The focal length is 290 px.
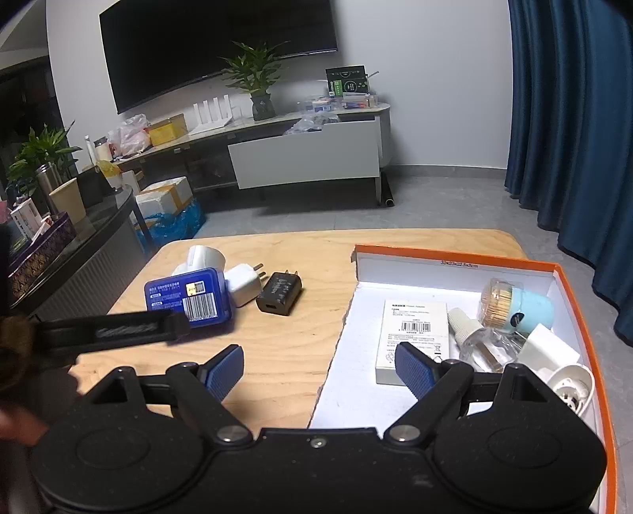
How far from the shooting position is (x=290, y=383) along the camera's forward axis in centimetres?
23.9

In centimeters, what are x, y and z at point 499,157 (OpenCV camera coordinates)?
(103.3, -70.1, 136.3)

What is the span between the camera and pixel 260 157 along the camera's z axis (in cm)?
109.7

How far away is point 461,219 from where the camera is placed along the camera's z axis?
1.14 m

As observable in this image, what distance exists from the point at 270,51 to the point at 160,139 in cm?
75.4

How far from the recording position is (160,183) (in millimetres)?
1251

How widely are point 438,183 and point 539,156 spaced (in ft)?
1.91

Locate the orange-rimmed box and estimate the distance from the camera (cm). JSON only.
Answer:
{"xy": [454, 257], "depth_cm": 27.0}

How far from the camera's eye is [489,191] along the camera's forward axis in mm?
1335

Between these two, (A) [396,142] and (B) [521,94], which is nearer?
(B) [521,94]

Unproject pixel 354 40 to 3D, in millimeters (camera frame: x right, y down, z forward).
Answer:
(172, -1182, 1099)

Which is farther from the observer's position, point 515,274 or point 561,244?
point 561,244

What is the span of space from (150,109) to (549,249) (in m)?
2.21

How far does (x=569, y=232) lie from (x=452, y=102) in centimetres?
88.4

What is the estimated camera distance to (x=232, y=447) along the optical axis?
0.174ft

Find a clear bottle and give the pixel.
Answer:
[486,348]

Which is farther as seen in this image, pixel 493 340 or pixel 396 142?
pixel 396 142

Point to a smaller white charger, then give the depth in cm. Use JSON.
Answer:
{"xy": [245, 283], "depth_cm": 31.6}

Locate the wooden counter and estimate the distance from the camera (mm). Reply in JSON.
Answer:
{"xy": [276, 356], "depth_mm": 265}

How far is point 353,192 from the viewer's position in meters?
1.44

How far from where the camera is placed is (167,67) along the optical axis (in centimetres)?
116.1

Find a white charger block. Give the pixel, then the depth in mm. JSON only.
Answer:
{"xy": [550, 348], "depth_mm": 172}

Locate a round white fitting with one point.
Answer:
(573, 388)
